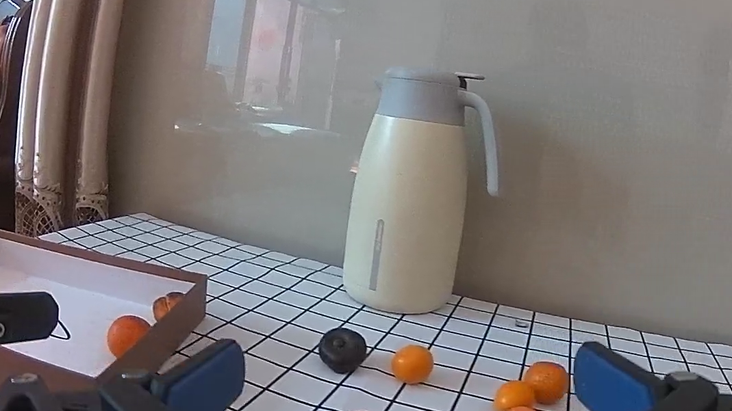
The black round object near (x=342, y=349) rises 27 millimetres from the table.
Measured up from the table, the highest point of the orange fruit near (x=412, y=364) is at 29 millimetres.
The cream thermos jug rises 256 millimetres from the table.
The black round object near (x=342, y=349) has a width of 41 millimetres.
